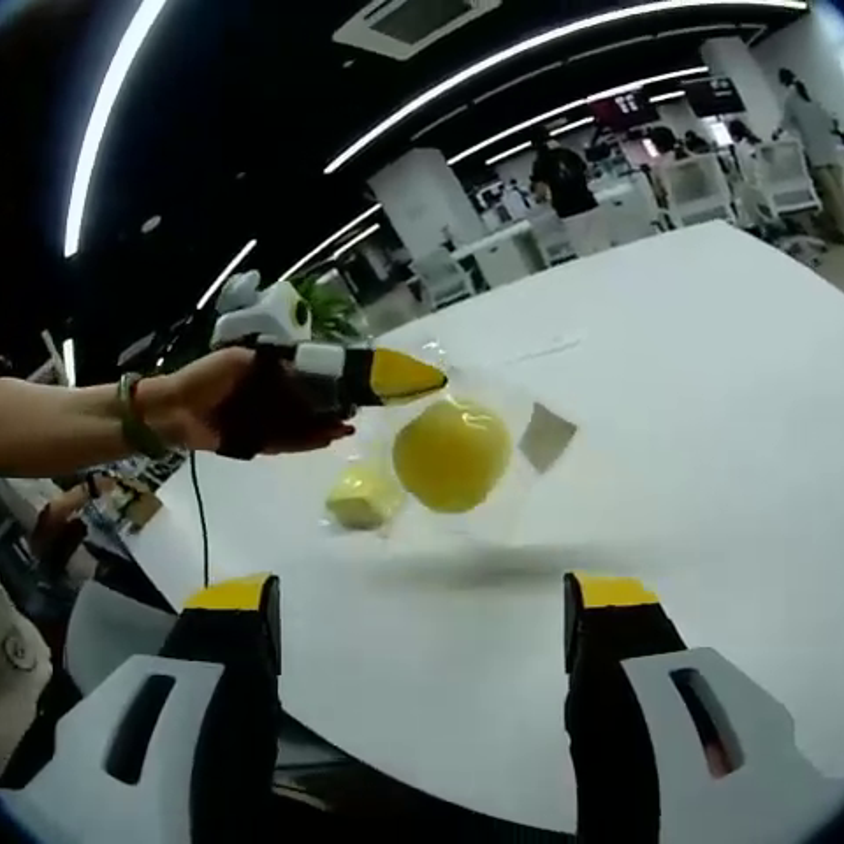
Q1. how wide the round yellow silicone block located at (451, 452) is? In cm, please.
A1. 7.2 cm

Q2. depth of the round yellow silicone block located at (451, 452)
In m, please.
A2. 0.240 m

